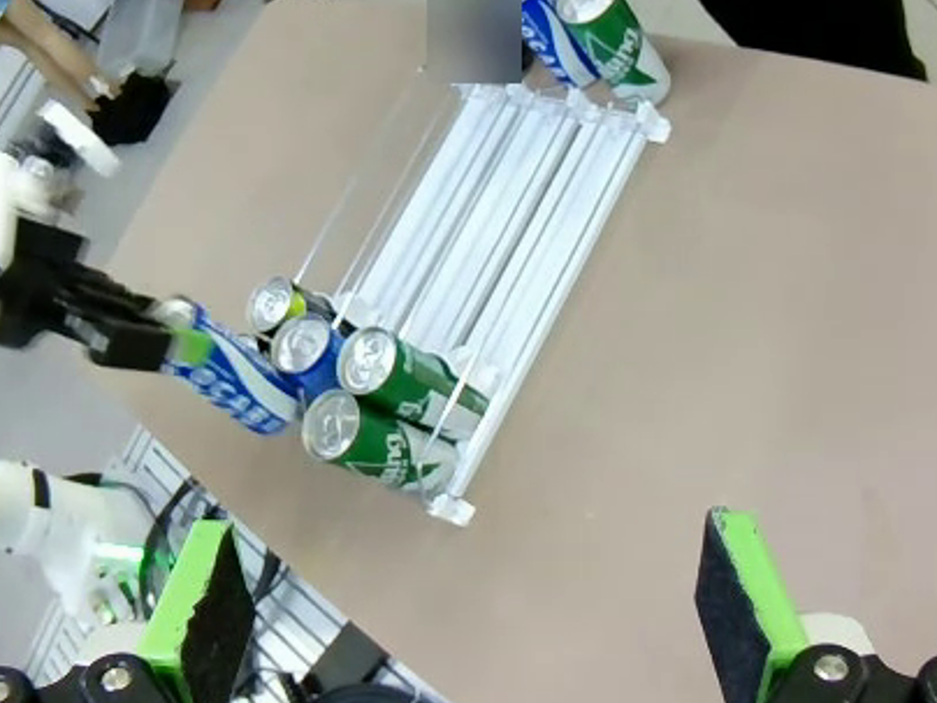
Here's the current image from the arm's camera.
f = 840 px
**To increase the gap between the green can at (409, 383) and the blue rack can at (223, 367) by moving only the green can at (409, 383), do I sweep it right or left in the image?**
right

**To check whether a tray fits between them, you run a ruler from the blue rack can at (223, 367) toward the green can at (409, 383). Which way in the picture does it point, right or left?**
right

